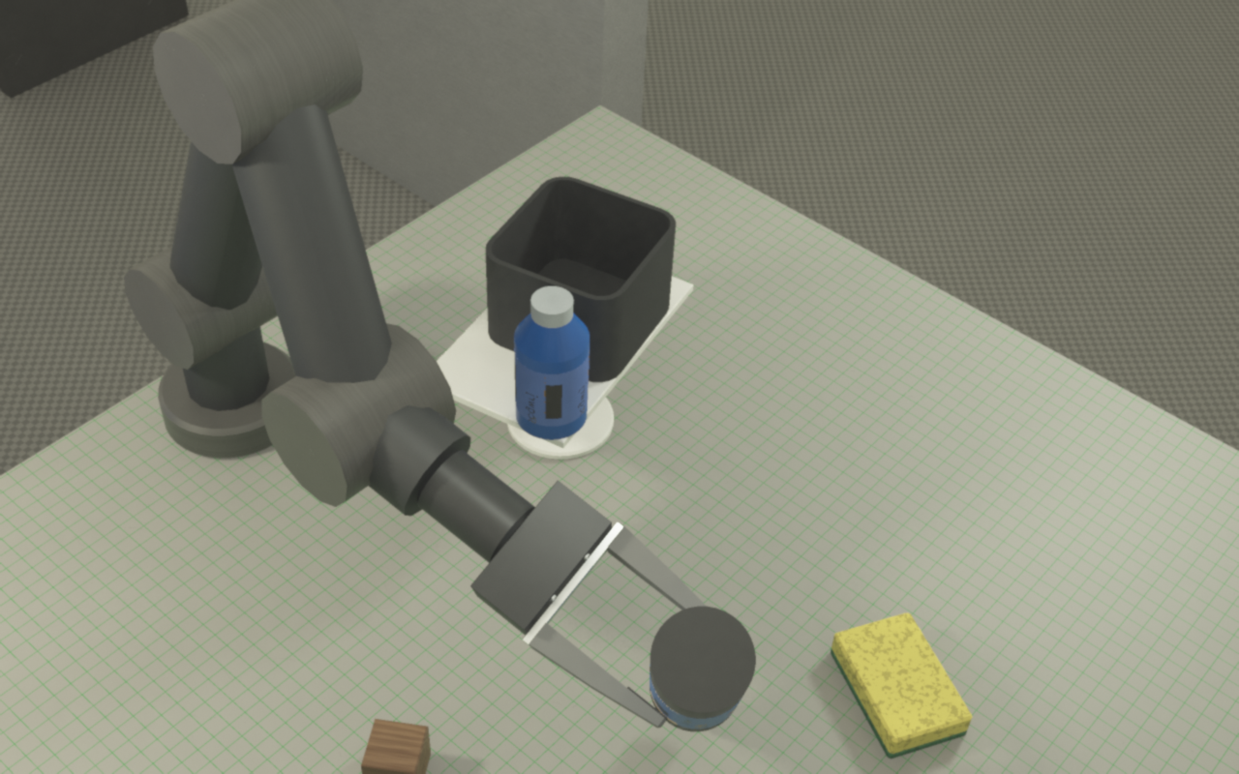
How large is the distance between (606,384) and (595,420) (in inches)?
4.50

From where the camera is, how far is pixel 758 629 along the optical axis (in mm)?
1159

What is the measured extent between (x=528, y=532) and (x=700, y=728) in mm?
164

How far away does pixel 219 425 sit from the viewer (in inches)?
48.85

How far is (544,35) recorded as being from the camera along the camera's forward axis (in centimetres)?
224.3

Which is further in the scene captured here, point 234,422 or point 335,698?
point 234,422

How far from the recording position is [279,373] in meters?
1.28

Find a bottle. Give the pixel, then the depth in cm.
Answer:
[551,367], 109.0 cm

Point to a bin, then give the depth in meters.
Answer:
(588, 259), 1.277 meters

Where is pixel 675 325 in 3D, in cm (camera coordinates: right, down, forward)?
(5.1, -5.6, 139.7)

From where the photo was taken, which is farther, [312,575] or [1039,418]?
[1039,418]

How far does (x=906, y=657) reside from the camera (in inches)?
43.95

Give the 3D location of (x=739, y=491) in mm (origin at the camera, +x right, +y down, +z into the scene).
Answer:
(99, 86, 1257)

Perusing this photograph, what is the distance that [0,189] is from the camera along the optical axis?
2685 mm

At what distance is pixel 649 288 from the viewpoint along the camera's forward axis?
1.19 m

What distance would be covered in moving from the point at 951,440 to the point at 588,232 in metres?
0.36

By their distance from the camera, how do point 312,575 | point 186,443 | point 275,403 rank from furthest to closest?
point 186,443 > point 312,575 > point 275,403

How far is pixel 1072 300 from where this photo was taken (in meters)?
2.58

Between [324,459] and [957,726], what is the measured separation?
48.2cm
